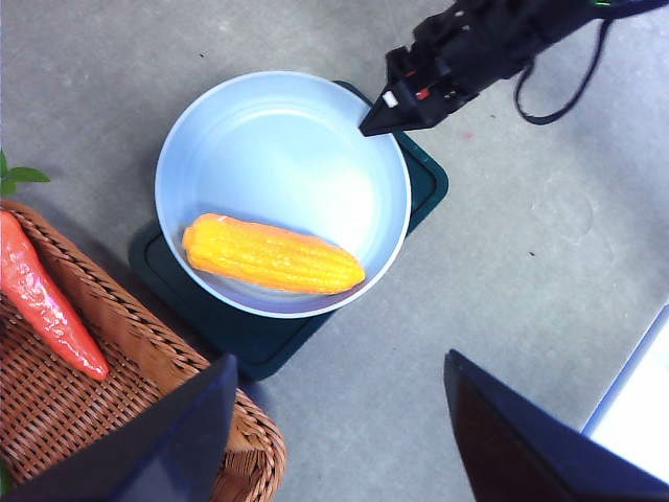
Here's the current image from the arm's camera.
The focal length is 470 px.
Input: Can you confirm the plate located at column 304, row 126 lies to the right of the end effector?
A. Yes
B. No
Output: B
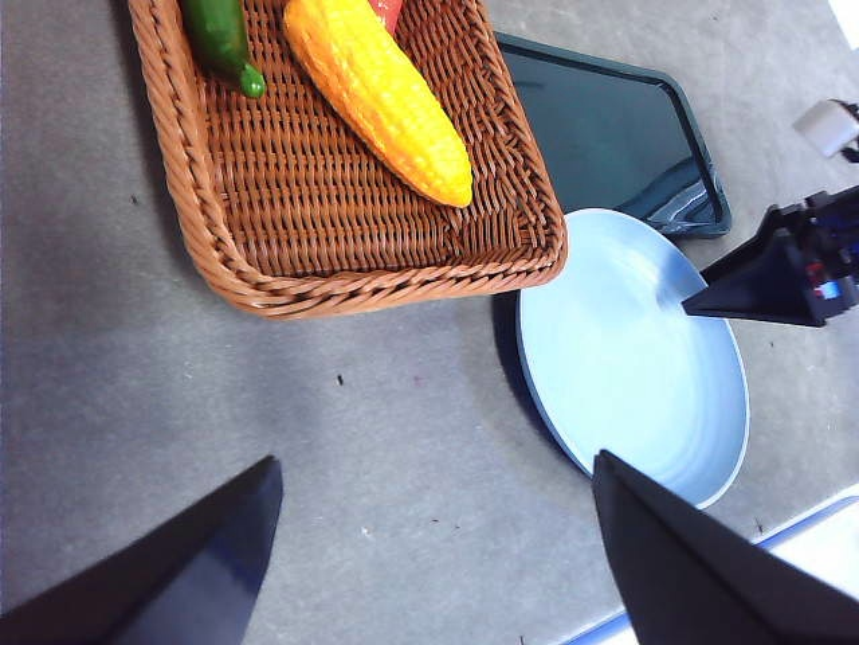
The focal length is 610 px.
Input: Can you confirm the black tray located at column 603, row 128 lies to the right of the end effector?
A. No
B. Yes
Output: B
